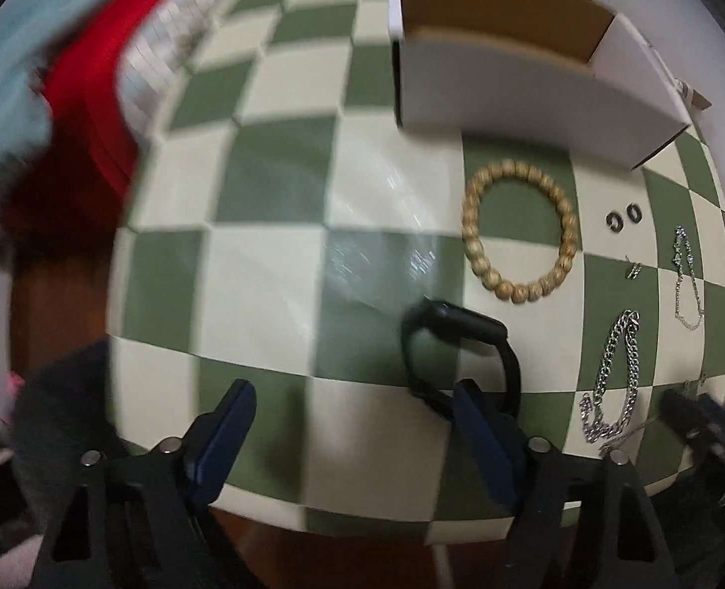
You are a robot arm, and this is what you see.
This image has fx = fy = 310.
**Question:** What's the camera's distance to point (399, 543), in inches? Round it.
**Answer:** About 5 inches from the camera.

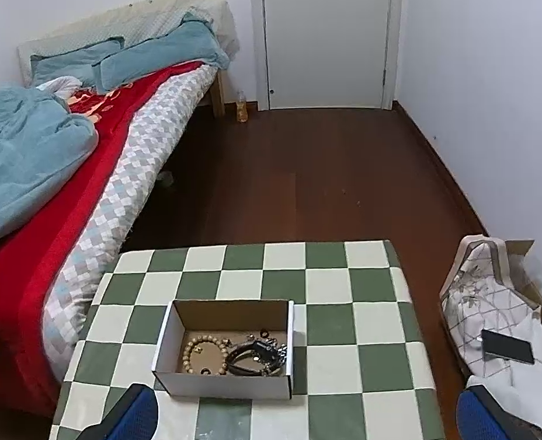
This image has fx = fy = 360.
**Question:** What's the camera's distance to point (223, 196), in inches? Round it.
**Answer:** About 63 inches from the camera.

